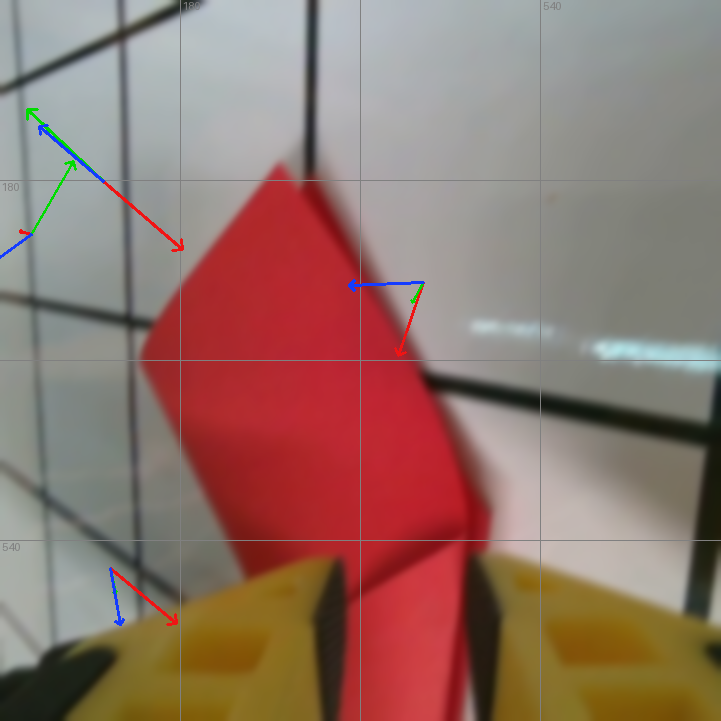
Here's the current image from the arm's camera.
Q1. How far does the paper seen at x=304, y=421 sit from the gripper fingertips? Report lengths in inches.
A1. The fingertips are 2.8 inches from the paper seen at x=304, y=421.

